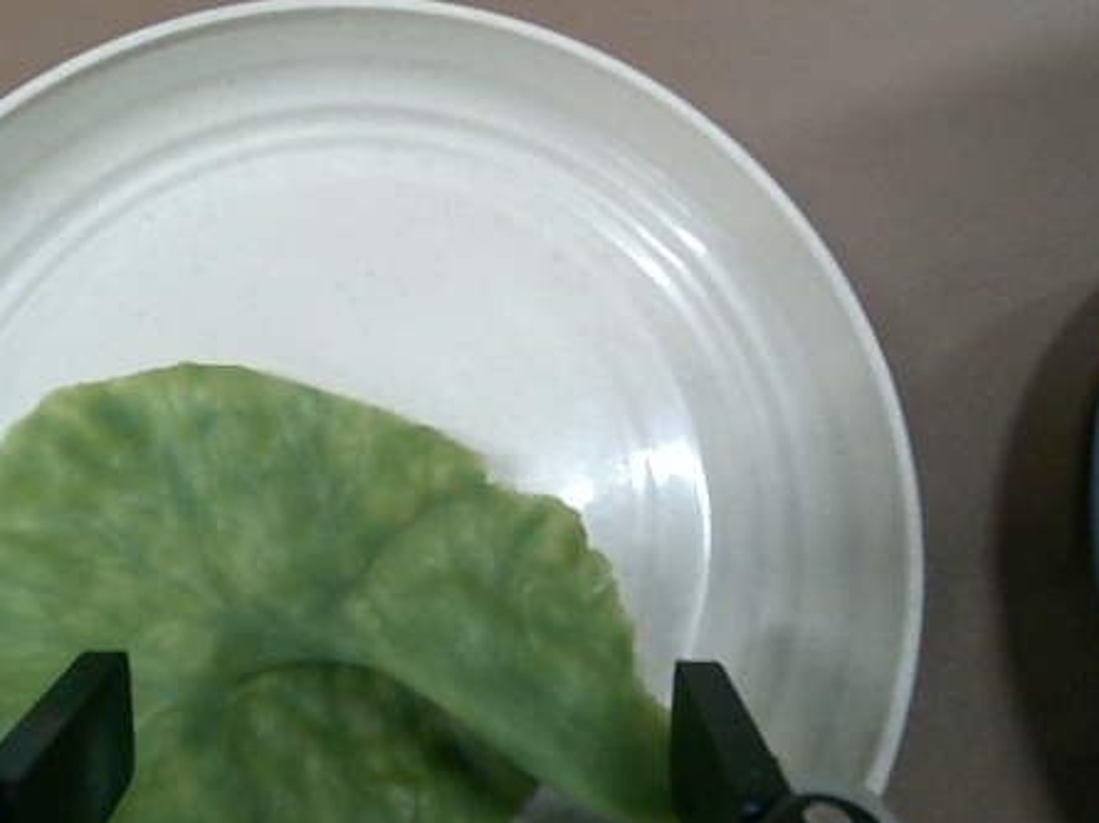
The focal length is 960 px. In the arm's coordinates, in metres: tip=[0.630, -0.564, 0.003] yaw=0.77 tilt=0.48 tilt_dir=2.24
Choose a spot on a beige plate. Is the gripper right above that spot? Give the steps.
Beige plate: at (406, 189)
Where the gripper would land: (402, 708)
Gap right in the image ≈ 0.000 m
Gap up in the image ≈ 0.103 m
Image right, in the arm's axes = (cos(yaw), sin(yaw)) = (cos(0.77), sin(0.77)) = (0.718, 0.696)
Image up, in the arm's axes = (-sin(yaw), cos(yaw)) = (-0.696, 0.718)
Move = gap right × image right + gap up × image up = 0.000 × (0.718, 0.696) + 0.103 × (-0.696, 0.718) = (-0.072, 0.074) m
Goal = tip + move = (0.630, -0.564) + (-0.072, 0.074) = (0.558, -0.490) m
Length of the move = √((-0.072)² + 0.074²) = 0.103 m
Lined up (within 0.02 m)? 0.103 ≥ 0.02, so no
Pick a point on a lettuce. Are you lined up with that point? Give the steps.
Lettuce: at (270, 661)
Where the gripper would land: (402, 708)
Gap right in the image ≈ -0.023 m
Gap up in the image ≈ 0.008 m
Image right, in the arm's axes = (cos(yaw), sin(yaw)) = (cos(0.77), sin(0.77)) = (0.718, 0.696)
Image up, in the arm's axes = (-sin(yaw), cos(yaw)) = (-0.696, 0.718)
Move = gap right × image right + gap up × image up = -0.023 × (0.718, 0.696) + 0.008 × (-0.696, 0.718) = (-0.022, -0.010) m
Goal = tip + move = (0.630, -0.564) + (-0.022, -0.010) = (0.608, -0.574) m
Length of the move = √((-0.022)² + (-0.010)²) = 0.024 m
Lined up (within 0.02 m)? 0.024 ≥ 0.02, so no
